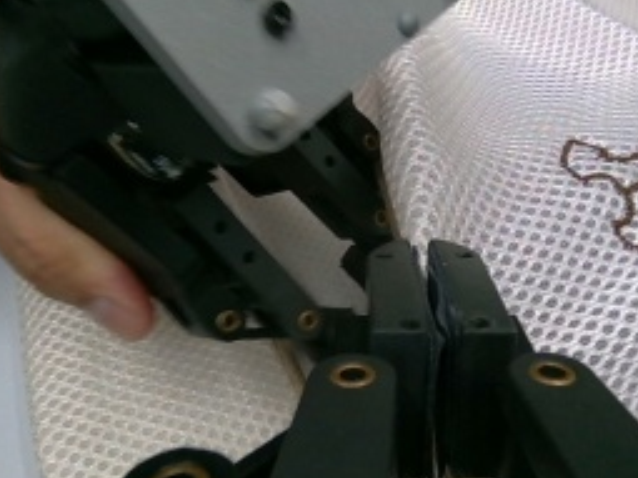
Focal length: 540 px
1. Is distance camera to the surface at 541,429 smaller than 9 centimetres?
yes
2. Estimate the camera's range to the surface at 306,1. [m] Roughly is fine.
Close to 0.08 metres.
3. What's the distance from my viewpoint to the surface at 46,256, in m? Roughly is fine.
It's 0.13 metres away.
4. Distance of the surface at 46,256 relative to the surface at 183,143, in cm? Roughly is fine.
I'd say 5 centimetres.
